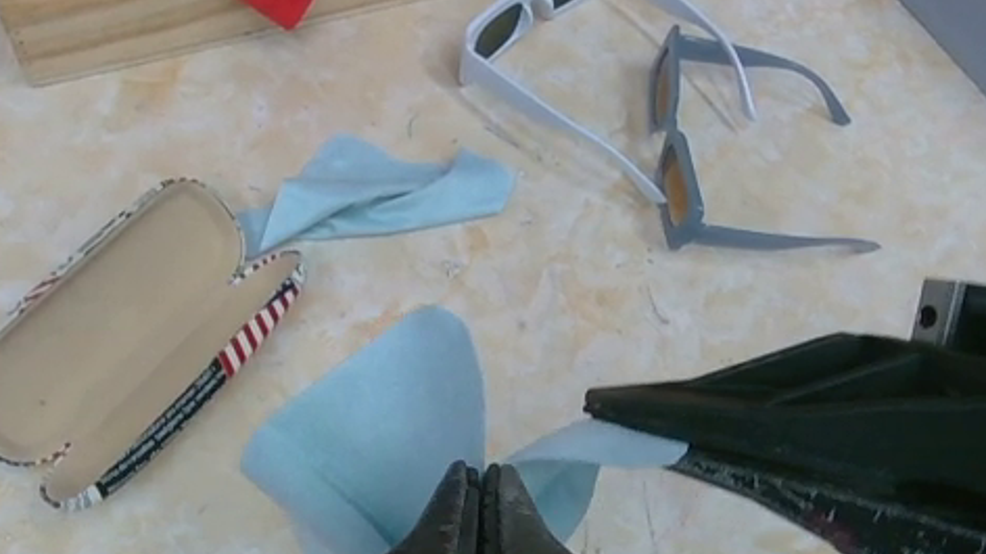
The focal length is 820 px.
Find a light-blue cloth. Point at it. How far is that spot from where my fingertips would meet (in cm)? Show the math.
Where the fingertips would meet: at (485, 487), depth ~ 14.9 cm
Light-blue cloth: at (351, 193), depth ~ 43.8 cm
Forward = object depth - fingertip depth = 43.8 - 14.9 = 28.9 cm
Right of the fingertips ~ -7.0 cm
Down from the fingertips ~ -12.0 cm
Total distance = sqrt(forward**2 + right**2 + down**2) = sqrt(28.9**2 + (-7.0)**2 + (-12.0)**2) = 32.1 cm
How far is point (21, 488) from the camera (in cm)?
37.4
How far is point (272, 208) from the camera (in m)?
0.432
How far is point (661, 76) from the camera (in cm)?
52.7
